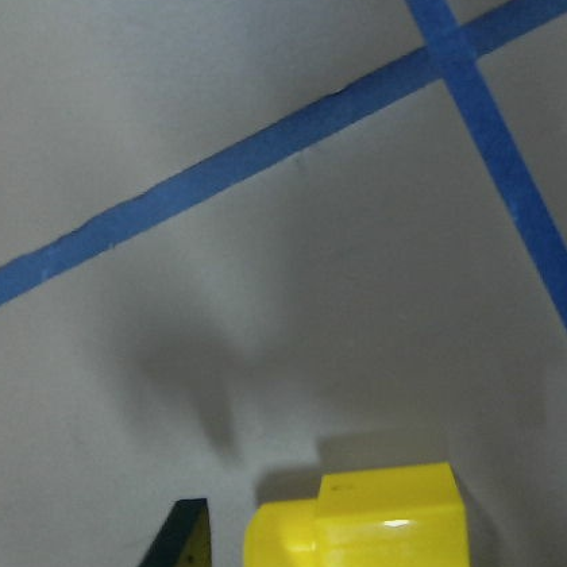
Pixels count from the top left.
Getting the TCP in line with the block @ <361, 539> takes 1.1 cm to the left and 0.6 cm down.
